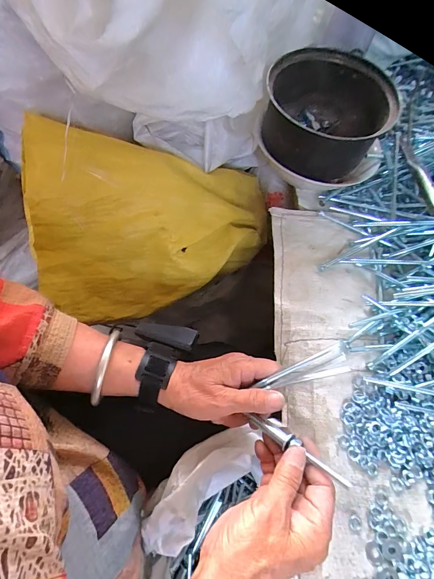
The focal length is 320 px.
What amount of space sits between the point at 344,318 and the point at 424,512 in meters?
0.216

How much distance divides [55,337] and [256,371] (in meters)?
0.197

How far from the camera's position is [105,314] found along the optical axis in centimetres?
49.0

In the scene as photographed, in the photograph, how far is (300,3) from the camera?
0.538 meters

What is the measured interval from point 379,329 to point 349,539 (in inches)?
8.98

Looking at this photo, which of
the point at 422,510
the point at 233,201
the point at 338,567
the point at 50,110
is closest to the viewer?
the point at 338,567

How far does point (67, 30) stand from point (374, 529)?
588 mm

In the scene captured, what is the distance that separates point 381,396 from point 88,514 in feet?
1.084

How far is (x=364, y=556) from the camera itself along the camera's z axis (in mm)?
307

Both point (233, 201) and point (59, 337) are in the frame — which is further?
point (233, 201)

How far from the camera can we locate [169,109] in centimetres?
45.6

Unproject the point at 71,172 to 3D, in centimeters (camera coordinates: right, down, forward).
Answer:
(-17.6, -14.2, 38.2)

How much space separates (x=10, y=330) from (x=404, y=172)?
1.947 ft

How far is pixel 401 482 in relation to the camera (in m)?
0.339

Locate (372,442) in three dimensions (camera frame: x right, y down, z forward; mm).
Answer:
(171, 168, 349)

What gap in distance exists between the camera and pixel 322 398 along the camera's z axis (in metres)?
0.363

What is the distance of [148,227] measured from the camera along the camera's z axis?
455 millimetres

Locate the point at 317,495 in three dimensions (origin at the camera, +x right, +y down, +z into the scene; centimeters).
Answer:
(8.4, 17.2, 26.4)

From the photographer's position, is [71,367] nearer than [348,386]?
Yes

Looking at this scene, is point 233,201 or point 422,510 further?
point 233,201

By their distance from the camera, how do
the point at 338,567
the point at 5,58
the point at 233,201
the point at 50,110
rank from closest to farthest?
1. the point at 338,567
2. the point at 5,58
3. the point at 50,110
4. the point at 233,201

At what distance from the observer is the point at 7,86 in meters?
0.401

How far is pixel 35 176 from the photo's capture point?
389mm
